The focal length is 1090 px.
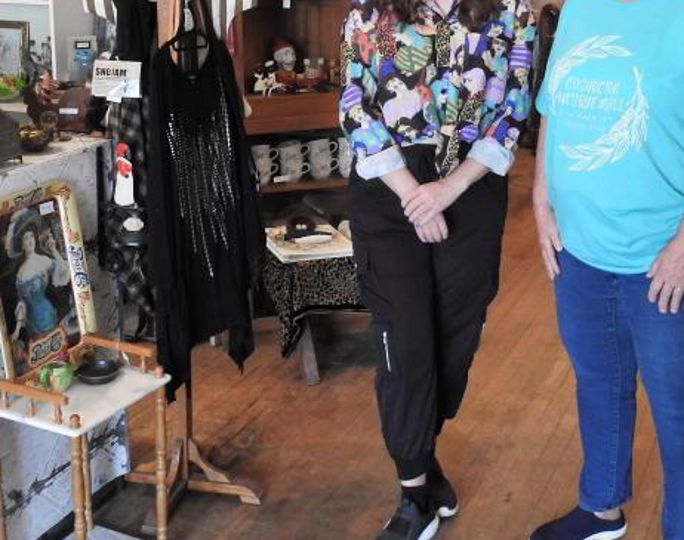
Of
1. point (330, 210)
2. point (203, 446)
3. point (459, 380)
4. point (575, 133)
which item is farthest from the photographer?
point (330, 210)

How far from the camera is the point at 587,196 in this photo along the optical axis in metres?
2.16

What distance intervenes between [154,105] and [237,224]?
0.42 metres

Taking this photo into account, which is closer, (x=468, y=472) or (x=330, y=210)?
(x=468, y=472)

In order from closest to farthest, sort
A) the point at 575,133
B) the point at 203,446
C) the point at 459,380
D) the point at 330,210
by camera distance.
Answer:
the point at 575,133
the point at 459,380
the point at 203,446
the point at 330,210

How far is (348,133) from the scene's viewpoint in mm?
2410

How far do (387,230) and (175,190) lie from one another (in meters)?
0.51

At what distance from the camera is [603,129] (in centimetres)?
207

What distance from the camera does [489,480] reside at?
303 centimetres

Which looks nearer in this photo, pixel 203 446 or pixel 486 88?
pixel 486 88

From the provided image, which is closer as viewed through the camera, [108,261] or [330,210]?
[108,261]

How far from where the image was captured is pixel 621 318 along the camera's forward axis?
2.37 metres

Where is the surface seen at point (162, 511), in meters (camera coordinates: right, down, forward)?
(-0.41, 0.56, 2.62)

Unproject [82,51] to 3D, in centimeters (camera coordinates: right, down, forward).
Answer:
(-105, -89, 443)

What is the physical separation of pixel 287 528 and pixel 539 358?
1.39 meters

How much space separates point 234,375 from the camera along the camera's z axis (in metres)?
3.74

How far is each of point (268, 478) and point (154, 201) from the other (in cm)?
96

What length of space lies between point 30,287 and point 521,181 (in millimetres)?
4704

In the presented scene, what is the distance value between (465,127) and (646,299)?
538 millimetres

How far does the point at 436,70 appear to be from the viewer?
2327 mm

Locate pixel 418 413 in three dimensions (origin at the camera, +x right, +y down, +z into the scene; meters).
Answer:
(0.18, 0.33, 2.56)

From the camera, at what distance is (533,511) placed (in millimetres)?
2862

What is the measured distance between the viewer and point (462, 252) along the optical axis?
245cm
